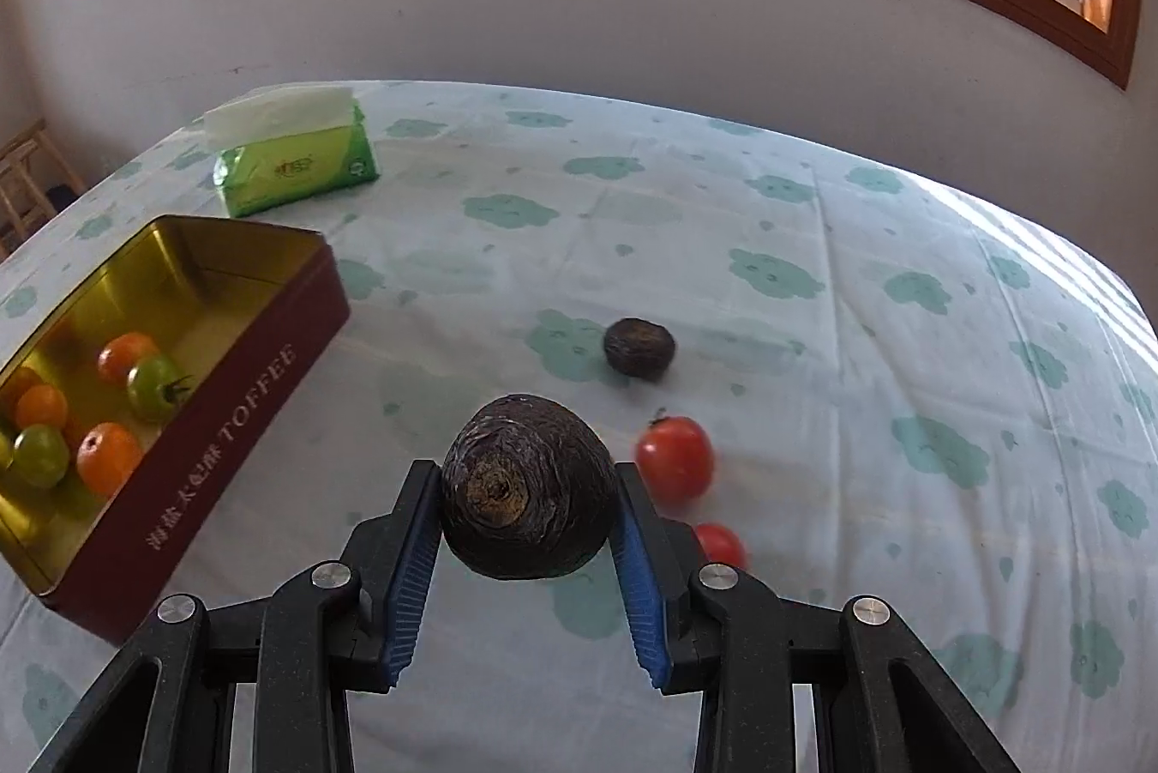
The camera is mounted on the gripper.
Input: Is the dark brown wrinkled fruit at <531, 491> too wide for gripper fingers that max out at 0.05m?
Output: No
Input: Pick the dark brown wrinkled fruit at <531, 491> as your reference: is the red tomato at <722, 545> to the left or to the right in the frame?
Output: right
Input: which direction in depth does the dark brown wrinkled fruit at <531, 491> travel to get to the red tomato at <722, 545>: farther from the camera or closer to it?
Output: farther
